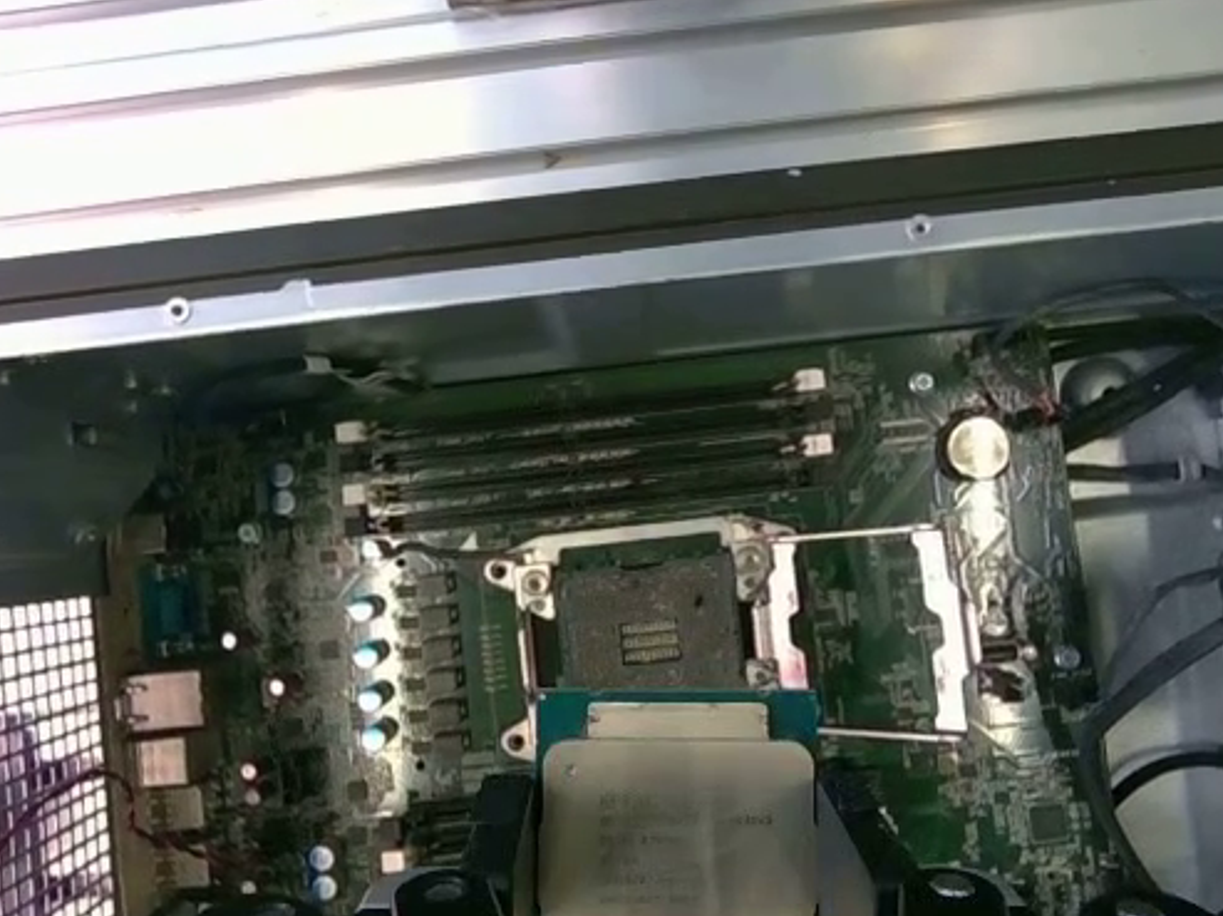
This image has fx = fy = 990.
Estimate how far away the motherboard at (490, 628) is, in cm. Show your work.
Physical span ≈ 30.6 cm
Opposite edges: (140, 628), (1085, 628)
Span in pixels = 1085 - 140 = 945 px
Distance = focal length * physical span / span in pixels = 990 * 30.6 / 945 = 32.1 cm
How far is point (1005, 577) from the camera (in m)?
0.322
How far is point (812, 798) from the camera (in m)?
0.156
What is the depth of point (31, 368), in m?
0.221
